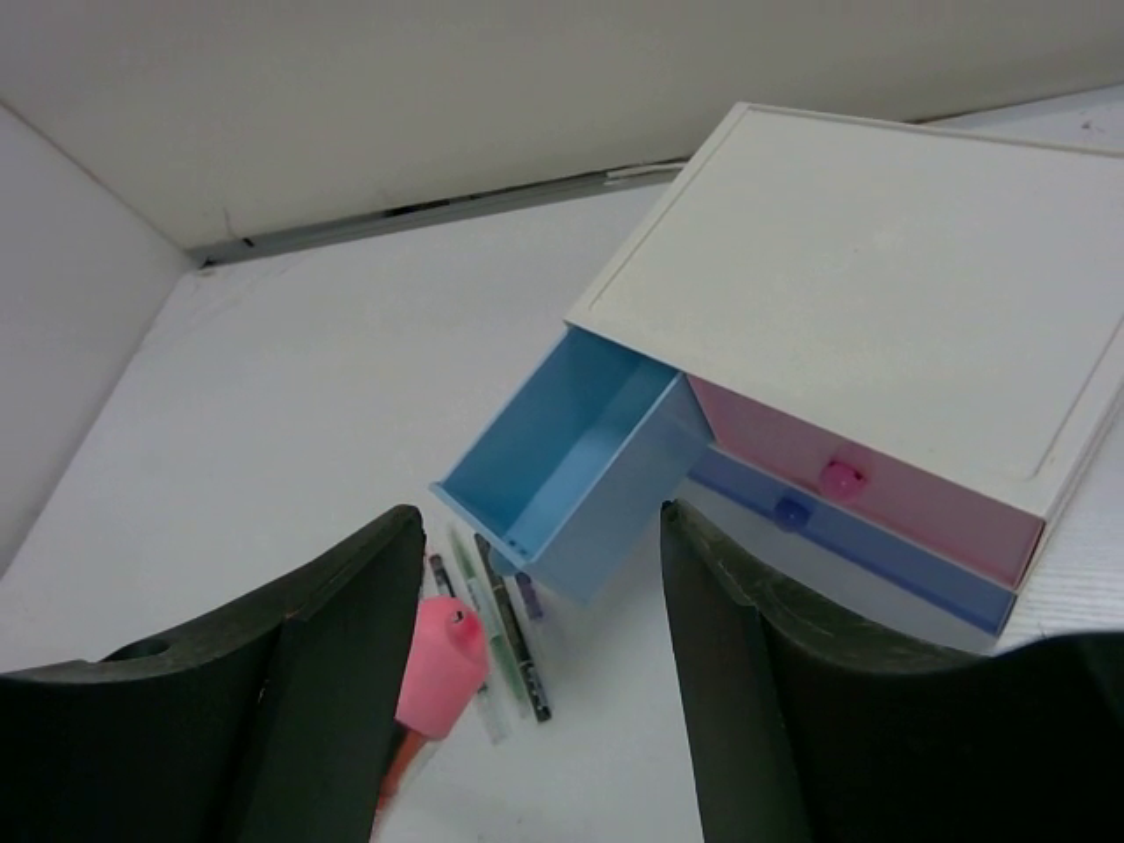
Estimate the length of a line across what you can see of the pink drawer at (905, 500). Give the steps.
True span ≈ 14.5 cm
Edges: (703, 410), (1029, 555)
Apparent span = √((1029 - 703)² + (555 - 410)²) = 357 px
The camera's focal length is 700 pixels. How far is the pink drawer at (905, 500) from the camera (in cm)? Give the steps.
Depth = focal length × true span / apparent span = 700 × 14.5 / 357 = 28.4 cm
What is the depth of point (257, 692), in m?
0.070
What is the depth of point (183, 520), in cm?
65.3
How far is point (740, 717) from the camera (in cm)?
8.2
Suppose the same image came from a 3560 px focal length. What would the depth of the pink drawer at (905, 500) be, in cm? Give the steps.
Depth = focal length × true span / apparent span = 3560 × 14.5 / 357 = 144.6 cm
